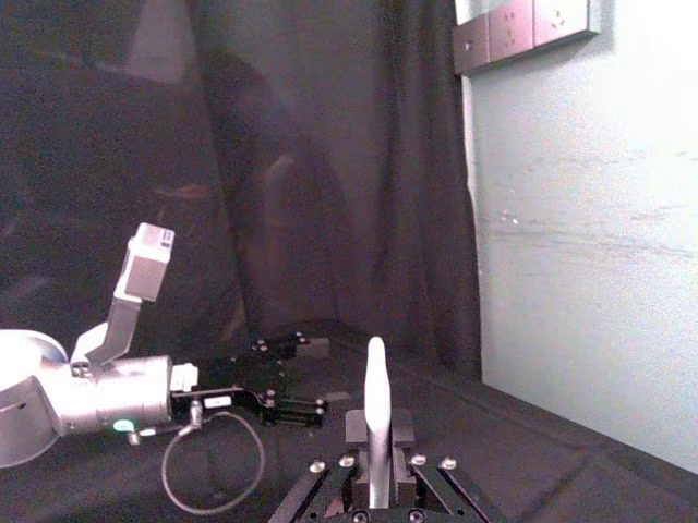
Q: Range to pixel (212, 369) in mm? No need to be exact. Format: JSON
A: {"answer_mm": 390}
Q: Tell me how far it is between pixel (634, 166) and pixel (188, 175). (in mm) No need to be exact. Format: JSON
A: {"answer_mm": 735}
Q: How long would a straight line from pixel (176, 95) to pixel (48, 284) be in mm? No need to be exact. Format: JSON
A: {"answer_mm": 382}
Q: How far away does pixel (441, 101) sit from the point where this was shot in mm? No need to be exact. Format: JSON
A: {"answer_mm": 866}
Q: Checking: how far is pixel (634, 166) from my camera right now in mm? No need to be exact. Format: JSON
A: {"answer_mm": 654}
